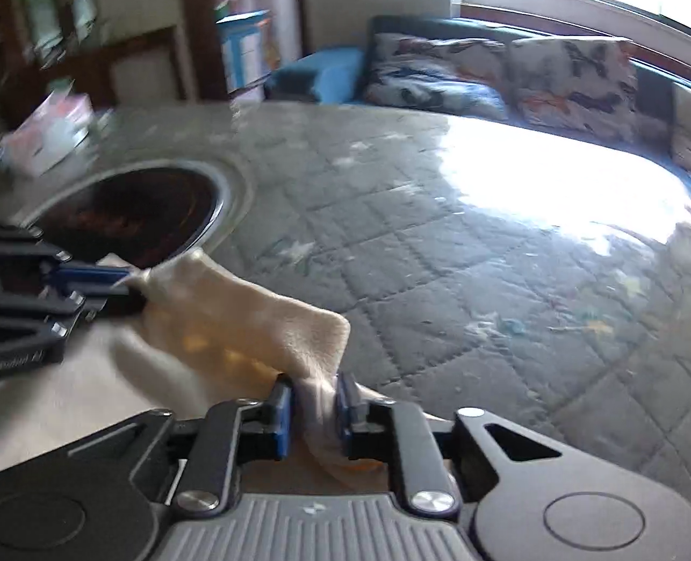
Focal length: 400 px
**Question:** Say how far point (433, 187) is from point (476, 247). Report lengths in millimetres. No need to be exact.
**Answer:** Approximately 89 millimetres.

**Question:** camera to point (433, 187) distance pls
Report lengths in millimetres. No need to be exact.
**Answer:** Approximately 334 millimetres.

**Question:** What is the distance between the camera and point (621, 234) (millimetres)? No need to be exact.
**Answer:** Approximately 281 millimetres.

